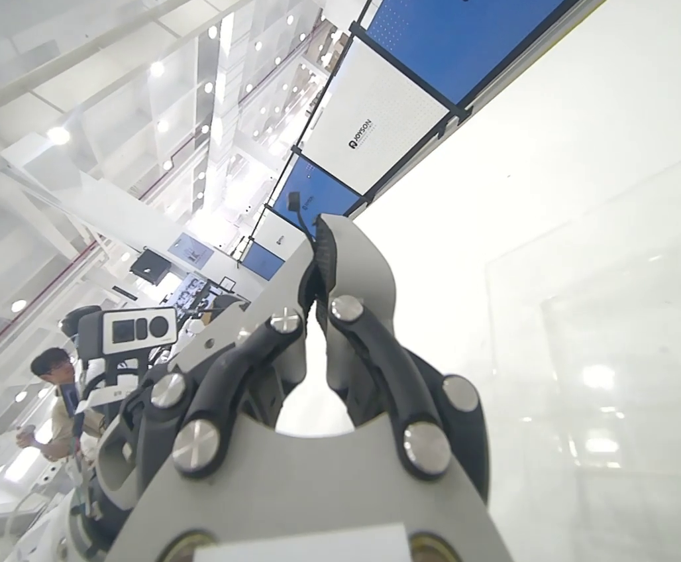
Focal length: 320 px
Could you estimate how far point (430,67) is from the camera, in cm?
Point (430,67) lies at roughly 187.1 cm from the camera.
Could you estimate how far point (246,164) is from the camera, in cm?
Point (246,164) lies at roughly 721.9 cm from the camera.
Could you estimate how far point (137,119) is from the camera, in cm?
Point (137,119) lies at roughly 515.1 cm from the camera.
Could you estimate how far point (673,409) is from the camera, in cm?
Point (673,409) lies at roughly 13.0 cm from the camera.
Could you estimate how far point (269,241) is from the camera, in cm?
Point (269,241) lies at roughly 380.4 cm from the camera.
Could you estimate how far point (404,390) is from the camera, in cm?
Point (404,390) lies at roughly 7.3 cm from the camera.
